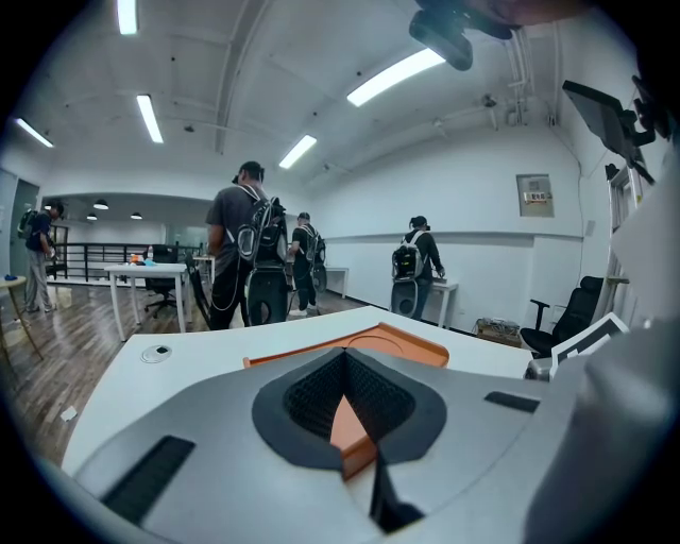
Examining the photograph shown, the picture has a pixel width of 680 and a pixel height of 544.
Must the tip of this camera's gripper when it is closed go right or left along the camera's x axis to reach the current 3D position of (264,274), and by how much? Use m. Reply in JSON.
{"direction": "left", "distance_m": 0.462}

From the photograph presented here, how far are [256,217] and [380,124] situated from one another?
275.6 centimetres

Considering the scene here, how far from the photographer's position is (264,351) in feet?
0.949

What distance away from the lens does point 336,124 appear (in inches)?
88.75

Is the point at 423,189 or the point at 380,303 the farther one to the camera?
the point at 380,303

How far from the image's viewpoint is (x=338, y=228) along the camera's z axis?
3816 millimetres

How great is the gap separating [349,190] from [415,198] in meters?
1.678

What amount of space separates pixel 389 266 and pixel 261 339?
275.1 centimetres

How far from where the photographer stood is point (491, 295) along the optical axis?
5.451ft

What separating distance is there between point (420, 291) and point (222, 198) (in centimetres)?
193.6

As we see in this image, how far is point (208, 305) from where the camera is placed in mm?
1633

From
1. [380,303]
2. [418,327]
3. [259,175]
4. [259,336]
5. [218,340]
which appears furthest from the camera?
[380,303]

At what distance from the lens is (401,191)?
255.3 centimetres

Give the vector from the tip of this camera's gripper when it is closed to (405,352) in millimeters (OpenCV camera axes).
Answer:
(83, 67, 100)

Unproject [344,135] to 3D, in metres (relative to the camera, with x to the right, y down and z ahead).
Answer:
(0.040, -2.524, 2.503)

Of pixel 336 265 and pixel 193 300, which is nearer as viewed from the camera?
pixel 193 300

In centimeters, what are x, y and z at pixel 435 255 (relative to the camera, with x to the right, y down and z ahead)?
(107.4, -16.3, 171.6)

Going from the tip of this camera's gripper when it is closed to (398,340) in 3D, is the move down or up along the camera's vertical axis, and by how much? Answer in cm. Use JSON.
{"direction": "down", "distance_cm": 6.4}

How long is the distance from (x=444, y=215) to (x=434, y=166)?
0.829 metres

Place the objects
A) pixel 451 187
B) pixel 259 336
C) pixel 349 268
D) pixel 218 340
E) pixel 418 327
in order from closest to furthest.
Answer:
pixel 218 340 → pixel 259 336 → pixel 418 327 → pixel 451 187 → pixel 349 268

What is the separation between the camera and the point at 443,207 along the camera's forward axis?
205.9 cm

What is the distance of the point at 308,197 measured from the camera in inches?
180.08

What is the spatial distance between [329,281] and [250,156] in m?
3.785

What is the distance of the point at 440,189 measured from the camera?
2.052 meters

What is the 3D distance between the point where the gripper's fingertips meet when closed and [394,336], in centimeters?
18.2

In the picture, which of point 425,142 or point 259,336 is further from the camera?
point 425,142

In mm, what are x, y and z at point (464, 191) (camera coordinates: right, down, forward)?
(1705, -1088, 1795)
